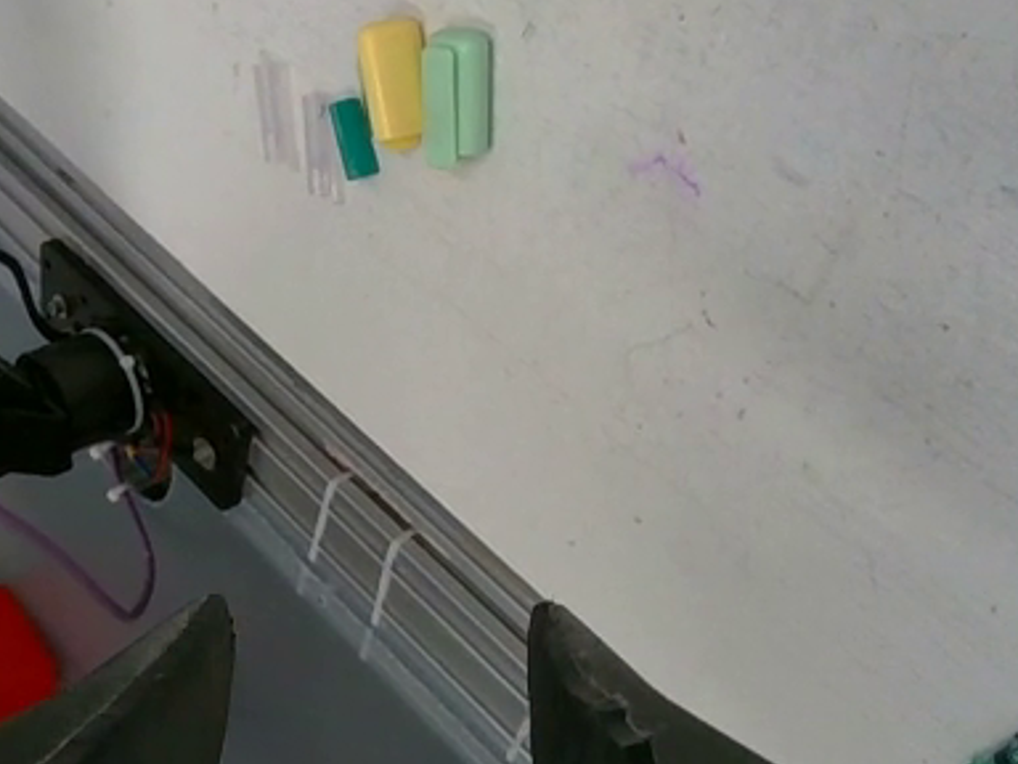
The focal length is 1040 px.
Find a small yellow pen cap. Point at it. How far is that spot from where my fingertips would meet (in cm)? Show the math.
Where the fingertips would meet: at (377, 619), depth ≈ 14.9 cm
Small yellow pen cap: at (388, 49), depth ≈ 36.5 cm
Ahead = object depth - fingertip depth = 36.5 - 14.9 = 21.6 cm
Right of the fingertips ≈ -0.6 cm
Down from the fingertips ≈ -17.7 cm
Straight-line distance = √(ahead² + right² + down²) = √(21.6² + (-0.6)² + (-17.7)²) = 27.9 cm
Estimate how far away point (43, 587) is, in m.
0.905
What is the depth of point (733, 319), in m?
0.331
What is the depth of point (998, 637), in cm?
31.1
